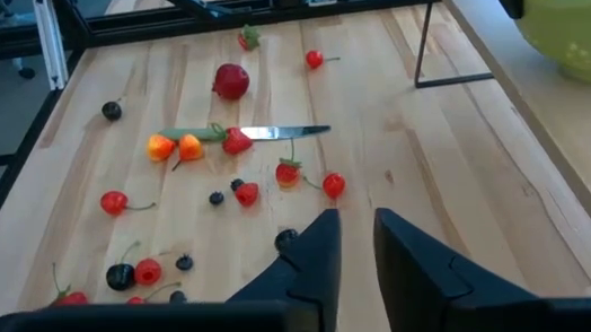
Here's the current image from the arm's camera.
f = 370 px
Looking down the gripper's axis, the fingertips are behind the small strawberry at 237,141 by 32.1 centimeters.
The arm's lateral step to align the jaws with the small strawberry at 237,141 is 12.0 centimeters to the left.
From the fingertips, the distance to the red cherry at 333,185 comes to 27.8 centimeters.
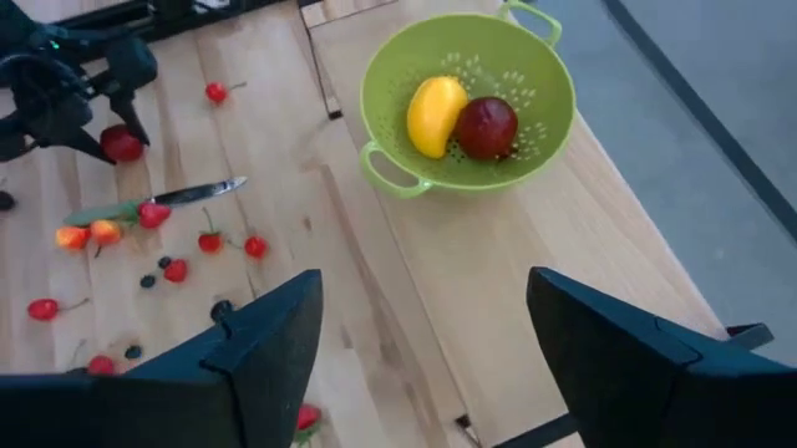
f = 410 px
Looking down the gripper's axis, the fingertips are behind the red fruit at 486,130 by 20.8 centimeters.
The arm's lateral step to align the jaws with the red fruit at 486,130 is 5.5 centimeters to the right.
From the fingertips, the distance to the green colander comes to 27.8 centimeters.
